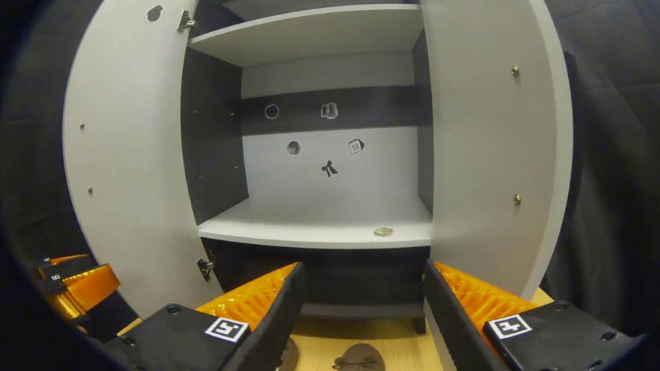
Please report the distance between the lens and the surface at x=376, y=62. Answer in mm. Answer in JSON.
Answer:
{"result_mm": 569}
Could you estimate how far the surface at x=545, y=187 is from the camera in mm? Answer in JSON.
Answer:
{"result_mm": 98}
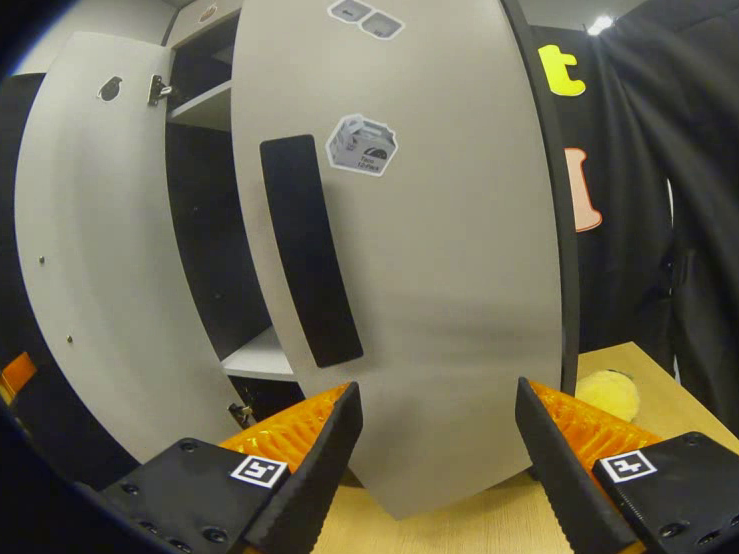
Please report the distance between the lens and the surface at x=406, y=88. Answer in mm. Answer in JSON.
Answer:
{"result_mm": 205}
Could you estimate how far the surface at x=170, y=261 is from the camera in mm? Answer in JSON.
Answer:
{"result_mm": 405}
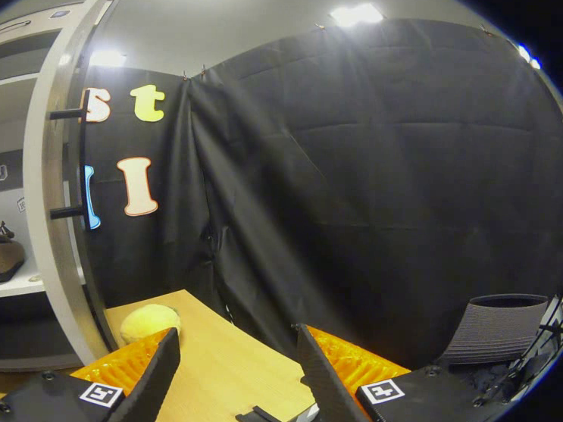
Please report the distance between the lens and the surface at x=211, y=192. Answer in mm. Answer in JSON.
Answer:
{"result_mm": 1153}
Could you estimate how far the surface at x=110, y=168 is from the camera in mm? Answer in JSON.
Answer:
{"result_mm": 836}
